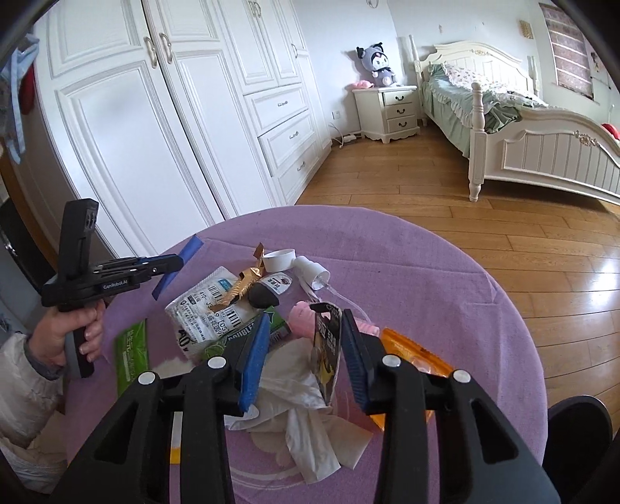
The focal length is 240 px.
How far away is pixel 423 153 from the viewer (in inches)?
70.12

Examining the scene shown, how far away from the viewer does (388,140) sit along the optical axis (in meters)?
2.144

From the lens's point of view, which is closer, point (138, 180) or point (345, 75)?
point (138, 180)

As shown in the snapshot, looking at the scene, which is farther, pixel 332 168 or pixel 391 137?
pixel 391 137

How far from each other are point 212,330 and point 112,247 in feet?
1.725

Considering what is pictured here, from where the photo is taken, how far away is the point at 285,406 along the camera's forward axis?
0.142 m

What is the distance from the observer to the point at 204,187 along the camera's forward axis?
0.792 meters

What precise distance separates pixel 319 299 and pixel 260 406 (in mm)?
115

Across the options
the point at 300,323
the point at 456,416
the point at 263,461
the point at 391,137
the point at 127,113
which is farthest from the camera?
the point at 391,137

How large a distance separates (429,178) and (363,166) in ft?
1.871

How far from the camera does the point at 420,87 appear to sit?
6.923 ft

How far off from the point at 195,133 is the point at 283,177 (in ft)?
2.300

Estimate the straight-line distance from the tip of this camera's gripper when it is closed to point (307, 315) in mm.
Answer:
60

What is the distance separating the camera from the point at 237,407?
2.47 inches

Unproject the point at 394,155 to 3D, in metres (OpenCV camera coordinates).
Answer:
(0.799, -0.910, 1.853)

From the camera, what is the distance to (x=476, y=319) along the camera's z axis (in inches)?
6.11

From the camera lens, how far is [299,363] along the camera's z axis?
16.8 cm

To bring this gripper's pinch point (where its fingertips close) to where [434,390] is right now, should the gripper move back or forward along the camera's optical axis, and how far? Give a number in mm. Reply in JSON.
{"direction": "back", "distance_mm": 64}

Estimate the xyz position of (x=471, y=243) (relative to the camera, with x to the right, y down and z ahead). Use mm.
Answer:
(777, -73, 907)

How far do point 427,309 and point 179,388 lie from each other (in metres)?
0.188

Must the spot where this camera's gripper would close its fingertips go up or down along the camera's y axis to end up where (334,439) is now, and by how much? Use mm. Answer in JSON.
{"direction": "down", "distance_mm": 87}

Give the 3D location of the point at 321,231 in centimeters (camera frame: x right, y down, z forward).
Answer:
(2.2, -3.4, 29.7)

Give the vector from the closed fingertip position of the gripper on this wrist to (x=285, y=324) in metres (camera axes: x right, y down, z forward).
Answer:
(-0.016, 0.020, 0.069)

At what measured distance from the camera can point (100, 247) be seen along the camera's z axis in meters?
0.477

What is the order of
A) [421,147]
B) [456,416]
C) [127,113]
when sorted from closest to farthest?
[456,416] → [127,113] → [421,147]

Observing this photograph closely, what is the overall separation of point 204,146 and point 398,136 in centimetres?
214.9
